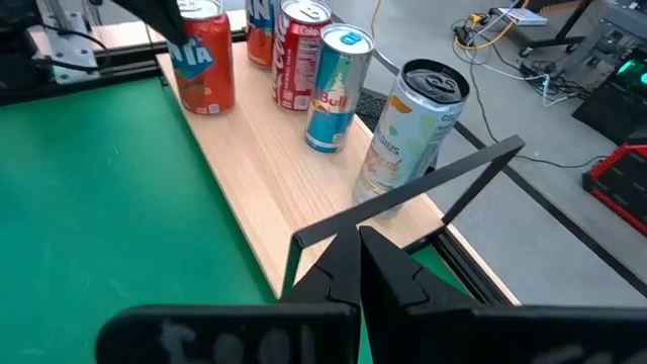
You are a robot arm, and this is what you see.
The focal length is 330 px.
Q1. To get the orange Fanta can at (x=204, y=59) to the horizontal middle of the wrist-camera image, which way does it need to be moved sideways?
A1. right

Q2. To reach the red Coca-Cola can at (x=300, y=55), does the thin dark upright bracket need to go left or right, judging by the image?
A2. left

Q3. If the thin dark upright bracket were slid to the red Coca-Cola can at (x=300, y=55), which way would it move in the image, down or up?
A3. up

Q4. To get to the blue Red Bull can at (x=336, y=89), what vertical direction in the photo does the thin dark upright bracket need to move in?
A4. up

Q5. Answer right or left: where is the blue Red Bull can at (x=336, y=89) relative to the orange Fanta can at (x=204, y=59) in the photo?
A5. right

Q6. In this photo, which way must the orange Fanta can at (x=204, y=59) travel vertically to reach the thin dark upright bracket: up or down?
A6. down

